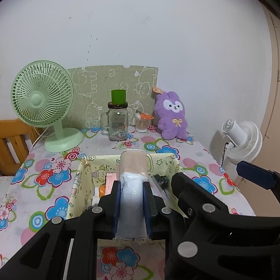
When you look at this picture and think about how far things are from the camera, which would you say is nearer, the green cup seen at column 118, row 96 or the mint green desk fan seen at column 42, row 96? mint green desk fan
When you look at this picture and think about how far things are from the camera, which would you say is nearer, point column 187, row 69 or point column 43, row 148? point column 43, row 148
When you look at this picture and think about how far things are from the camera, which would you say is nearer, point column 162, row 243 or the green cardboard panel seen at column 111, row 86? point column 162, row 243
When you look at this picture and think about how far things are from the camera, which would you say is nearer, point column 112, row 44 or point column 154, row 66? point column 112, row 44
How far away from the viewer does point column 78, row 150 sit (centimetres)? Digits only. 43.0
